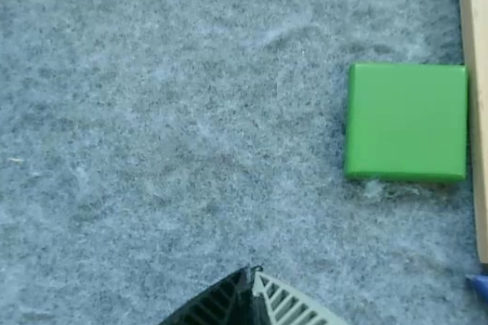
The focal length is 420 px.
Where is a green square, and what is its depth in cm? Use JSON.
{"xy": [406, 121], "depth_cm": 12.4}
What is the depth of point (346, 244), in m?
0.130
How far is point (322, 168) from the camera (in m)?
0.133
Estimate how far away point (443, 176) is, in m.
0.123
